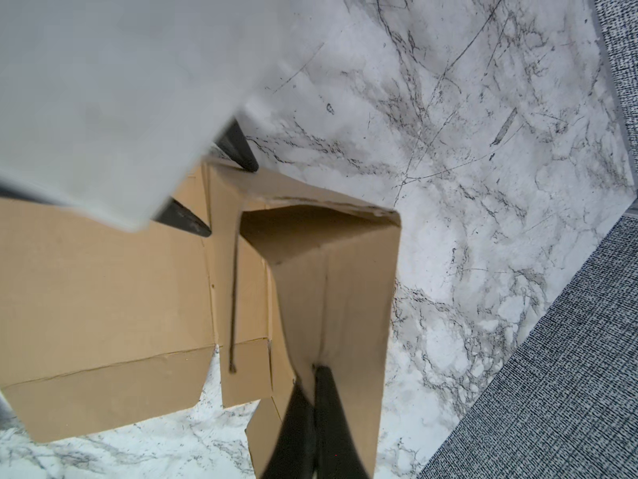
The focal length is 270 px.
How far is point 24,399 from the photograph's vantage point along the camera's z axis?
0.185 metres

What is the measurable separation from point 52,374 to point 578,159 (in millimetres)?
594

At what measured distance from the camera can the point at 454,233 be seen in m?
0.312

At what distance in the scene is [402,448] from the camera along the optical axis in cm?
39.3

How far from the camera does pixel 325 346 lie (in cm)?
9.7

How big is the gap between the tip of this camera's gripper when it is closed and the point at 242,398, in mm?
198

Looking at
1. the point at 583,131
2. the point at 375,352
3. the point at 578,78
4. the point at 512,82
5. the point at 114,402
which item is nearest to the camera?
the point at 375,352

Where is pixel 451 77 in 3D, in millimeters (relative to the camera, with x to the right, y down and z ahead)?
(127, -145, 253)

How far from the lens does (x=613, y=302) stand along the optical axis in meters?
0.438

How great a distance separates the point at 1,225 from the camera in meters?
0.149

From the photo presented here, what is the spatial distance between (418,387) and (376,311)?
1.056ft

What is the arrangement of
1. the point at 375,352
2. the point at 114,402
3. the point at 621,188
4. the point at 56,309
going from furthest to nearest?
the point at 621,188 > the point at 114,402 > the point at 56,309 > the point at 375,352

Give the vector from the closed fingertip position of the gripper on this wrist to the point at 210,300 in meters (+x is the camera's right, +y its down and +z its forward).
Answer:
(-0.092, -0.001, 0.130)

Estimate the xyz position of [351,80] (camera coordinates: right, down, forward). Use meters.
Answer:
(0.027, -0.123, 0.219)

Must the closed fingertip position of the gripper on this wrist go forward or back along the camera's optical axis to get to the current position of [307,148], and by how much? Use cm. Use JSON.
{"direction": "forward", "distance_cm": 12.5}

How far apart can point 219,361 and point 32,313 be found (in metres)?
0.135

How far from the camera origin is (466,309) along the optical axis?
358 millimetres

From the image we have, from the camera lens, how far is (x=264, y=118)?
0.666ft

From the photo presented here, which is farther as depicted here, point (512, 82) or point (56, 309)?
point (512, 82)

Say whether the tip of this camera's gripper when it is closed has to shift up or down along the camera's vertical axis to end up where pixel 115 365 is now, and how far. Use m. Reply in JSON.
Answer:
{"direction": "down", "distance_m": 0.043}

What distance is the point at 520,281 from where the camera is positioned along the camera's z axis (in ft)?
1.265

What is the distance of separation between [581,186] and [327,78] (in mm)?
403

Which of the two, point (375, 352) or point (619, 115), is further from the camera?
point (619, 115)

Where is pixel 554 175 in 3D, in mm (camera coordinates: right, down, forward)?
(308, -78, 349)

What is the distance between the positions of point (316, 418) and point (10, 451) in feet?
0.962

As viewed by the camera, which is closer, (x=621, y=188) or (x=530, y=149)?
(x=530, y=149)

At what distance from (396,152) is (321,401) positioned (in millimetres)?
226
